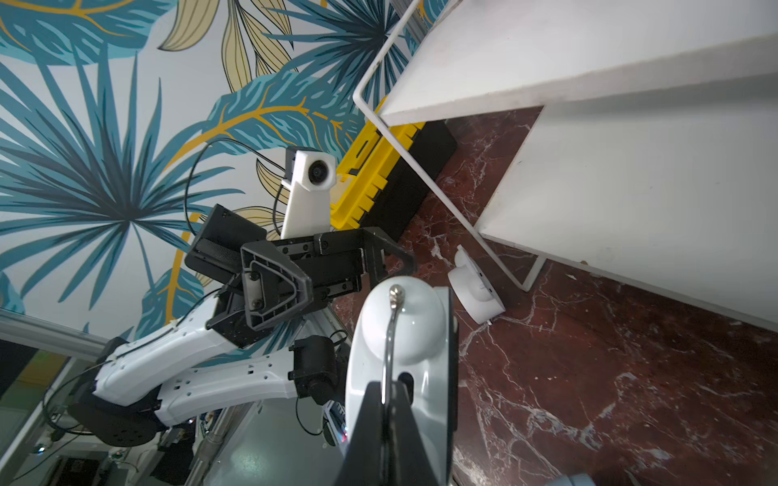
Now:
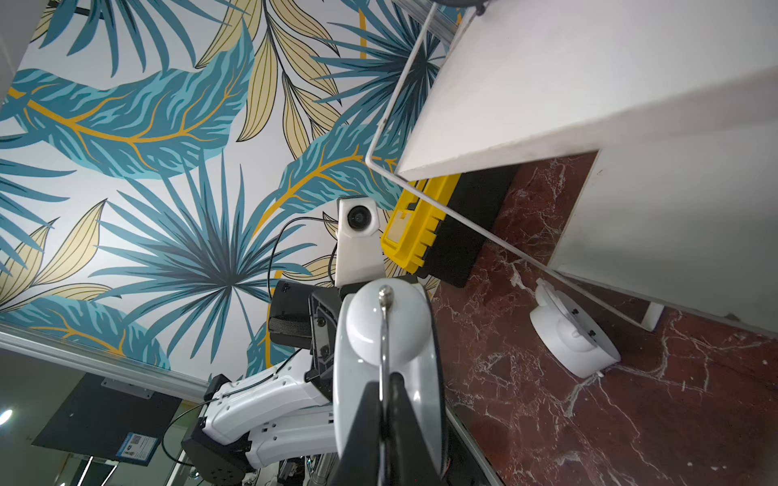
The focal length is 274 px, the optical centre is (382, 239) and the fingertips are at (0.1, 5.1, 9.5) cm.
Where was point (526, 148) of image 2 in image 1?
[514, 97]
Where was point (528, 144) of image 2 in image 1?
[518, 92]
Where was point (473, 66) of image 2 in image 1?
[464, 33]
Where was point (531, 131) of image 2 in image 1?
[523, 82]
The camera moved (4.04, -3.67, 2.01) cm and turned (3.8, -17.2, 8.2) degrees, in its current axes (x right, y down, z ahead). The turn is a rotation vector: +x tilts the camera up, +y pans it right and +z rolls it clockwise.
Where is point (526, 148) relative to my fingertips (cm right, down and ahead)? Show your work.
Same point in image 1: (514, 97)
Lens distortion: small
Without the rotation = (514, 97) rotated by (-3.8, 17.2, -8.2) degrees = (601, 66)
Shift in y = 66 - 148 = -82 px
Pixels from centre = 66 - 239 = -173 px
Depth = (focal length × move down - pixels from centre × move ahead) / shift = (274 × (-3.67) - (-173) × 2.01) / (-82) = (-1005.58 - (-347.73)) / (-82) = -657.85 / (-82) = 8.0 cm
Right of the camera ≈ 4.3 cm
Down from the camera ≈ -2.5 cm
Offset = (right, down, depth) - fingertips = (4.3, -2.5, 8.0) - (0.1, 5.1, 9.5) = (4.2, -7.6, -1.5) cm
Between the fingers? no
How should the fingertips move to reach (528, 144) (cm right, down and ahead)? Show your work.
Same point in image 1: (518, 92)
Lens distortion: small
Without the rotation = (518, 92) rotated by (-3.8, 17.2, -8.2) degrees = (606, 59)
Shift in y = 59 - 144 = -85 px
Pixels from centre = 59 - 239 = -180 px
Depth = (focal length × move down - pixels from centre × move ahead) / shift = (274 × (-3.67) - (-180) × 2.01) / (-85) = (-1005.58 - (-361.8)) / (-85) = -643.78 / (-85) = 7.6 cm
Right of the camera = (x - centre x) × depth / focal length = (528 - 382) × 7.6 / 274 = 4.0 cm
Down from the camera = (y - centre y) × depth / focal length = (144 - 239) × 7.6 / 274 = -2.6 cm
Offset = (right, down, depth) - fingertips = (4.0, -2.6, 7.6) - (0.1, 5.1, 9.5) = (3.9, -7.7, -1.9) cm
Between the fingers? no
